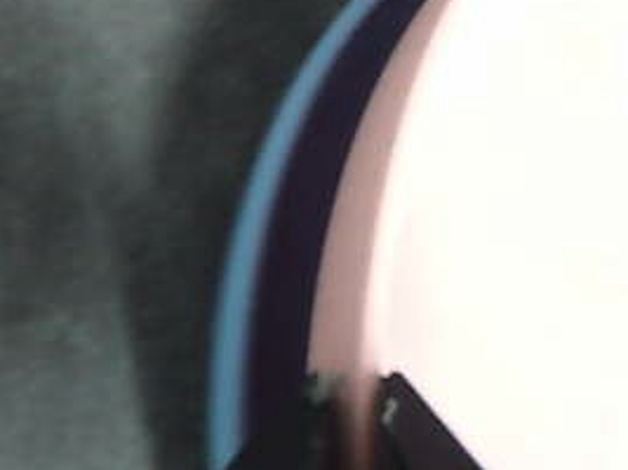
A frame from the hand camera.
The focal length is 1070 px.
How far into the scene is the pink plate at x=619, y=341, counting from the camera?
0.226 m
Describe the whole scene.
A large, round, pale object, probably a plate or dish, fills the right side and is very bright. Its curved edge has a blue rim and a dark band, and a dark grey, textured surface lies to its left. The dark tips of a gripper show at the bottom, and the picture is blurry.
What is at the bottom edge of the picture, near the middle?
the gripper's dark fingers
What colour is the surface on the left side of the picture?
dark grey
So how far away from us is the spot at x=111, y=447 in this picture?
0.172 m
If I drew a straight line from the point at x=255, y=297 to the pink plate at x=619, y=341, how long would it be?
0.094 m
